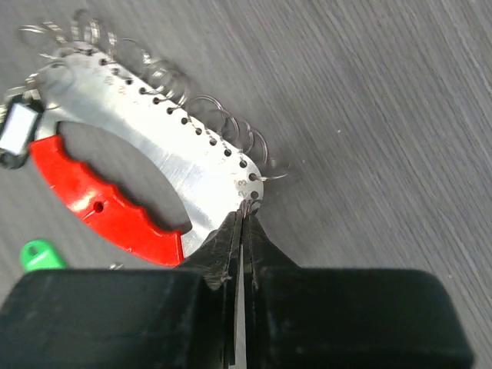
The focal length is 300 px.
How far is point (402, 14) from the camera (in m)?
0.162
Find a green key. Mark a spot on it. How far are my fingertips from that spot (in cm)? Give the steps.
Where the fingertips would meet: pixel (241, 220), depth ≈ 14.9 cm
Green key: pixel (38, 254), depth ≈ 19.0 cm
Forward = object depth - fingertip depth = 19.0 - 14.9 = 4.1 cm
Right of the fingertips ≈ -13.0 cm
Down from the fingertips ≈ 2.7 cm
Straight-line distance = √(forward² + right² + down²) = √(4.1² + (-13.0)² + 2.7²) = 13.9 cm
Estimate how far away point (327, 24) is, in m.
0.165
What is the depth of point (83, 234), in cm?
18.9
